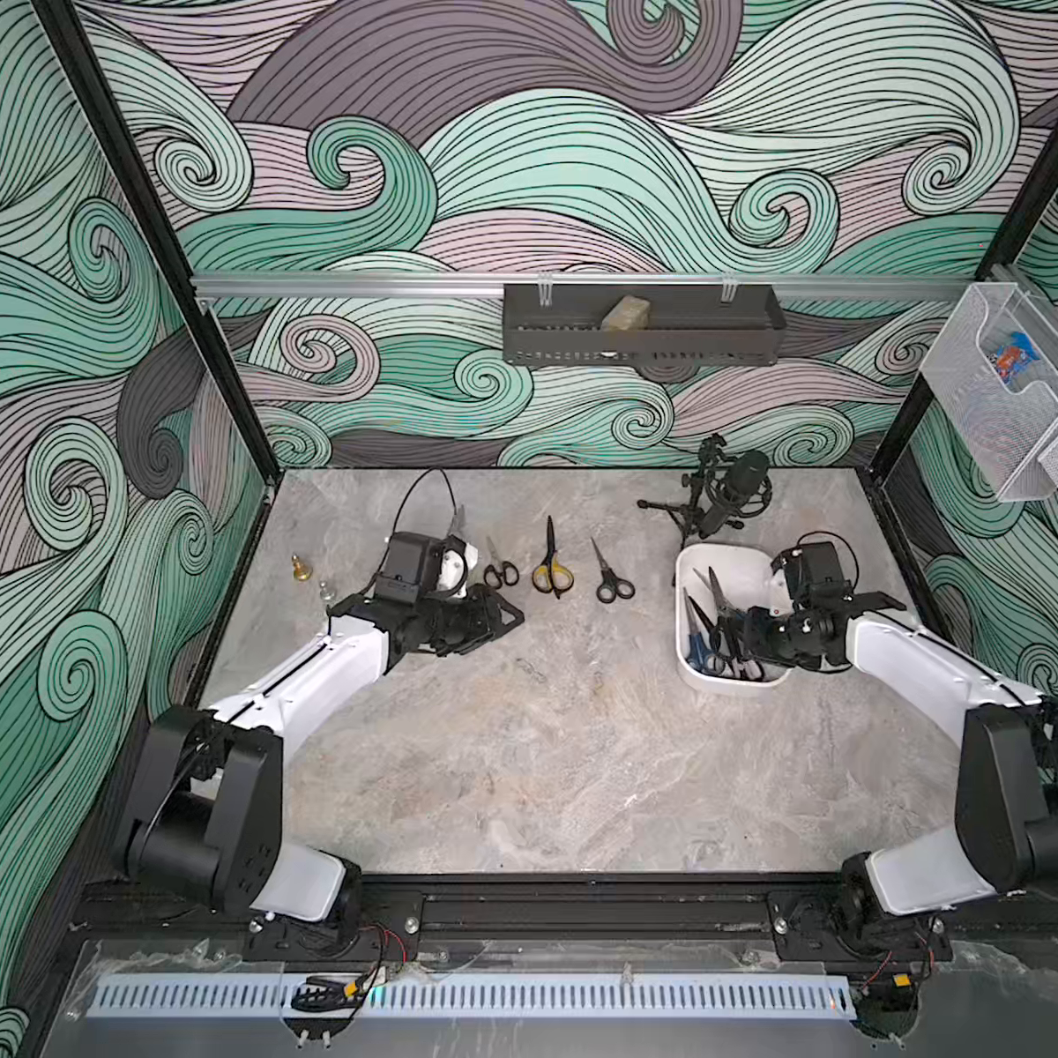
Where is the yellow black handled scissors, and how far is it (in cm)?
(551, 573), 107.0 cm
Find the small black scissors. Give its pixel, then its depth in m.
(496, 572), 1.087 m
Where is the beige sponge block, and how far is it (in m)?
(629, 313), 0.936 m
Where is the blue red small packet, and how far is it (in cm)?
(1009, 360), 85.9 cm
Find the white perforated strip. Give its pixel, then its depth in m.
(622, 994), 0.711 m
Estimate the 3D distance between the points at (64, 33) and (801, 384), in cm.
111.8
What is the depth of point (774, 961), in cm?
72.5
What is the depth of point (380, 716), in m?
0.920
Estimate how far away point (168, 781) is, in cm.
44.0
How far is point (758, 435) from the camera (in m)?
1.231
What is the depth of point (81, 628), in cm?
77.7
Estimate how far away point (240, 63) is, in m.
0.776
